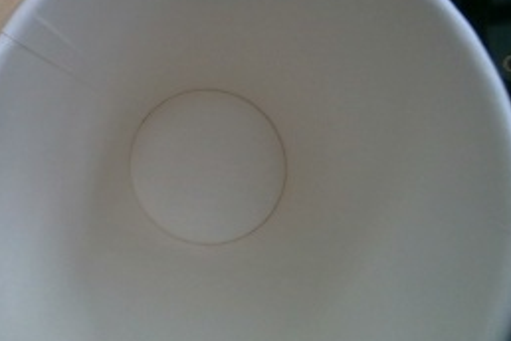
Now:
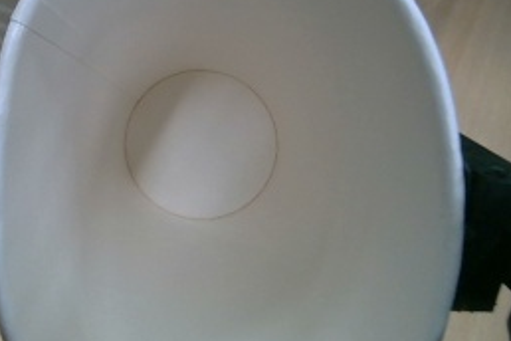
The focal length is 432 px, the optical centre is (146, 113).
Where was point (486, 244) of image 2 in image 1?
on the gripper
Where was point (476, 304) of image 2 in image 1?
on the gripper
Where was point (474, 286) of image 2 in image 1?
on the gripper
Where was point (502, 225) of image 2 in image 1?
on the gripper
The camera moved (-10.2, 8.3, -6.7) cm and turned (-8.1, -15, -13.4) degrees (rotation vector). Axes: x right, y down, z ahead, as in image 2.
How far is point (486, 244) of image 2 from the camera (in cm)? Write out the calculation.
Same point in image 1: it moves with the camera, so can't triangulate
Depth by eye ≈ 6.8 cm
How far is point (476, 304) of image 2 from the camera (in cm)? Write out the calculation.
Same point in image 1: it moves with the camera, so can't triangulate
Depth by eye ≈ 6.9 cm
